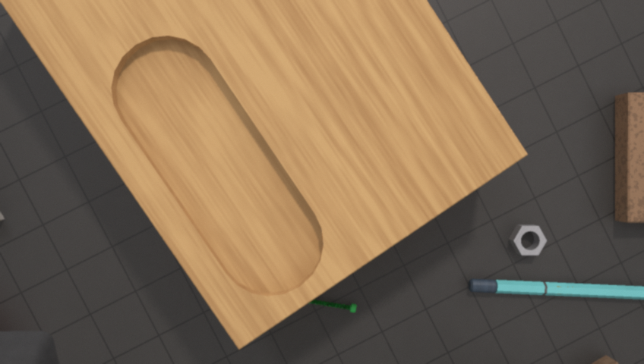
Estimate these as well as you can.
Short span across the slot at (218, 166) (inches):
2in
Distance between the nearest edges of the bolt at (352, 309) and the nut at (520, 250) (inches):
4in
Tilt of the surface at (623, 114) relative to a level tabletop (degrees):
90°
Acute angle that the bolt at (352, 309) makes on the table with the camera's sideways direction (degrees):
10°
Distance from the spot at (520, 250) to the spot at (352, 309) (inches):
4in
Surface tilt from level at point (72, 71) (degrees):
0°
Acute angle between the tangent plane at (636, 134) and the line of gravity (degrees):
90°
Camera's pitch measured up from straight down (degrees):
2°
